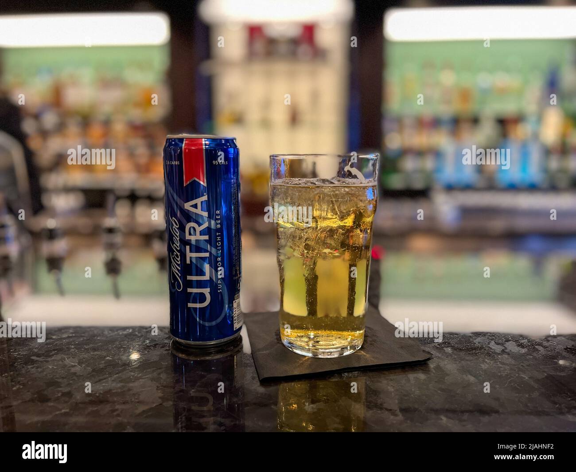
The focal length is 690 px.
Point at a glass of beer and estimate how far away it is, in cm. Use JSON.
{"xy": [324, 247], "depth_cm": 50.4}
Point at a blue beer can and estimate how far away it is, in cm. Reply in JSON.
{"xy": [204, 238], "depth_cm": 50.2}
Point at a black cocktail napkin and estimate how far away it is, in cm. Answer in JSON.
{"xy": [303, 364], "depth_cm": 48.6}
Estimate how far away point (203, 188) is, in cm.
49.9
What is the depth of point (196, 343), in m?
0.514
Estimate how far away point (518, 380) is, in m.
0.473
